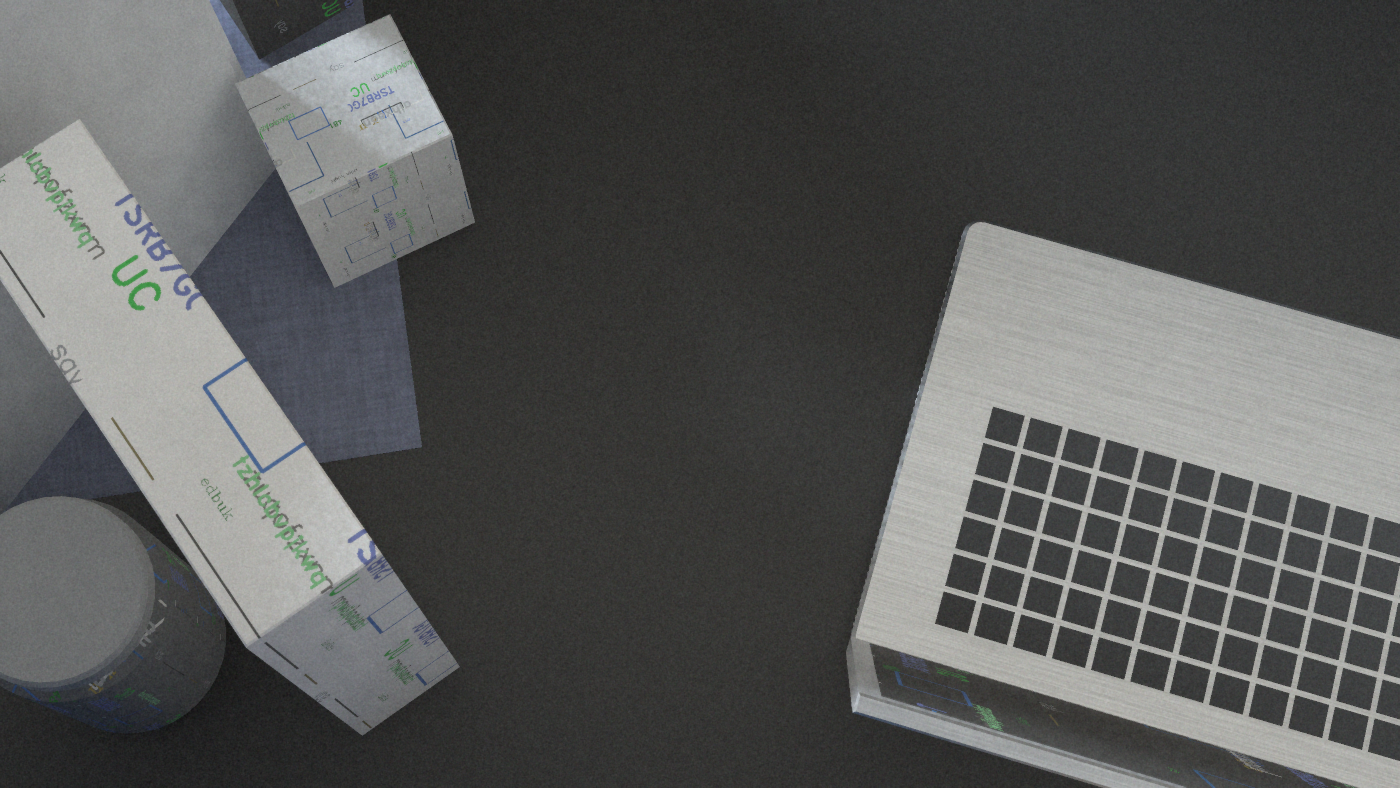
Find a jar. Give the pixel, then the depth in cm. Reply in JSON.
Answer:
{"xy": [102, 617], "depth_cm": 82.0}

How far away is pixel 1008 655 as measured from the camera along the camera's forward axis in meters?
0.95

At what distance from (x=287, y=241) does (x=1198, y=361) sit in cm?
45.7

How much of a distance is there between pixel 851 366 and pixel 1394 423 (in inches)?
10.46

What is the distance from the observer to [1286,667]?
952mm

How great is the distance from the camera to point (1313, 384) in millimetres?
991

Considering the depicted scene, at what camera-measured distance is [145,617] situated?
0.83m

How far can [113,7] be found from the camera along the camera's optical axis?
793 mm

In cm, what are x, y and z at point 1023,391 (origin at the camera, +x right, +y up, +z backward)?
(15.8, 0.1, -98.8)

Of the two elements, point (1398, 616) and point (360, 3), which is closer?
point (1398, 616)

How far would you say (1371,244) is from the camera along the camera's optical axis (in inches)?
40.32

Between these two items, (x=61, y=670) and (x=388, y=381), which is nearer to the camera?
(x=61, y=670)

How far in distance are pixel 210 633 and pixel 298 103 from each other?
0.24 meters

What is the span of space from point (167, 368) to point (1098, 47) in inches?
21.59

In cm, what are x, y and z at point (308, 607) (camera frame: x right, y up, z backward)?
(-13.4, -7.3, -69.4)

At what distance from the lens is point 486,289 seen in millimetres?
1010

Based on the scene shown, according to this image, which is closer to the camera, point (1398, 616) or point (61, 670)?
point (61, 670)

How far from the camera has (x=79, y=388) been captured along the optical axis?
2.327ft
